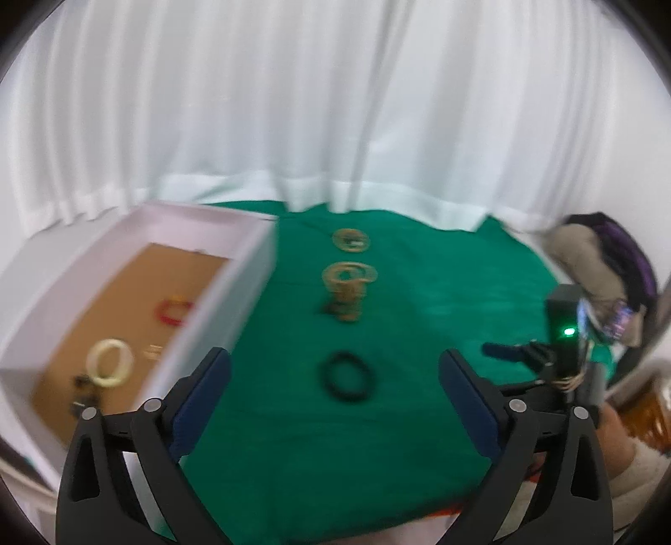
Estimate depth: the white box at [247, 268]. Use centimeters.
34.7

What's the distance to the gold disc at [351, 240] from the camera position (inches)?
23.1

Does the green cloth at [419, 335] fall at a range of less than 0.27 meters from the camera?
Nope

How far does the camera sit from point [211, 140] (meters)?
0.545

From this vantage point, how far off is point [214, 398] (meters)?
0.087

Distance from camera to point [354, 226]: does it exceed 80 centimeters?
Nope

